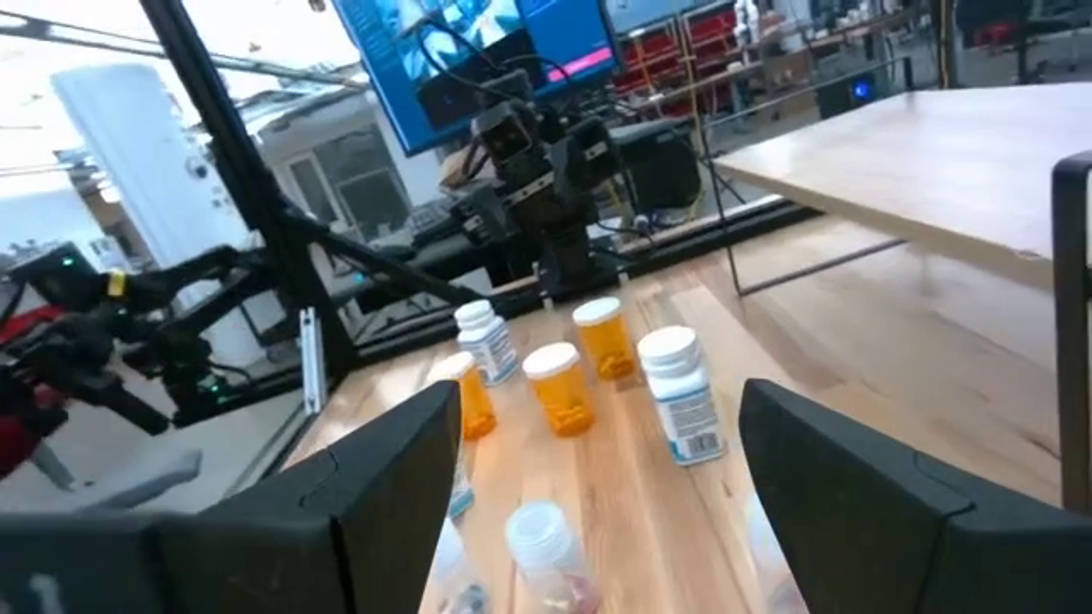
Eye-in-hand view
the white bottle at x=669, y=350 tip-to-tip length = 90mm.
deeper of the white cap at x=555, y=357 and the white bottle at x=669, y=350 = The white cap.
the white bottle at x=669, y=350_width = 33mm.
